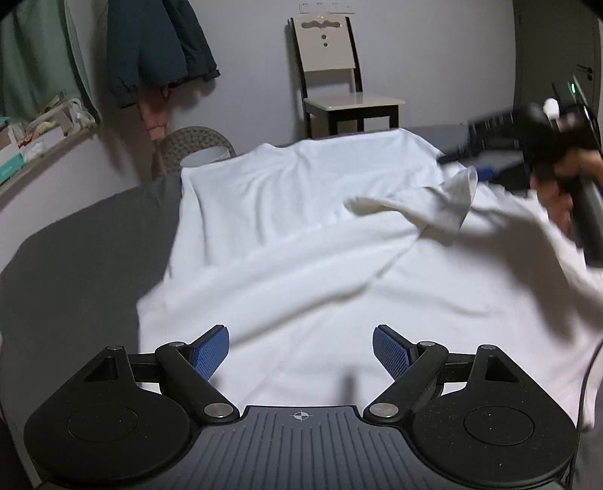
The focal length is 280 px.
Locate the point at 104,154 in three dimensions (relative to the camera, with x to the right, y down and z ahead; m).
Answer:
(-0.885, -0.509, 1.023)

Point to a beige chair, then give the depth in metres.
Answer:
(332, 75), 1.385 metres

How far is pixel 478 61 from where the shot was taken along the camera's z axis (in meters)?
1.426

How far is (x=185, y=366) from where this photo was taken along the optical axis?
0.084 m

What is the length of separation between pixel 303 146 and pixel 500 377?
1.642 feet

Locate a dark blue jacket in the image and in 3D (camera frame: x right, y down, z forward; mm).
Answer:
(155, 49), at (-566, -860, 786)

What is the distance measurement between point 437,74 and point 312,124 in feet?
3.361

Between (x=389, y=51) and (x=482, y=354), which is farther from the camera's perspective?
(x=389, y=51)

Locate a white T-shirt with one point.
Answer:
[302, 234]

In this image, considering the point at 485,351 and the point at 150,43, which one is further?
the point at 150,43

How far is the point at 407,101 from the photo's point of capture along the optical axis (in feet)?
5.243

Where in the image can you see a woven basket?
(196, 147)

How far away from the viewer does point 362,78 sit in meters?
1.443

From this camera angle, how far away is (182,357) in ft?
0.293

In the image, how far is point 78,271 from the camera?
1.044 feet

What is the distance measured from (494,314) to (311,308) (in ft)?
0.514

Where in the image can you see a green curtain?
[34,57]

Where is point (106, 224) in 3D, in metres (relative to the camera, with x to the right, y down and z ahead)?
(-0.324, -0.067, 0.403)

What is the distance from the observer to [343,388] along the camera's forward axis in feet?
0.571

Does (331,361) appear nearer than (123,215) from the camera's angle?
Yes

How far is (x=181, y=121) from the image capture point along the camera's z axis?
1381 millimetres

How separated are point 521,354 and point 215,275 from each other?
0.279m
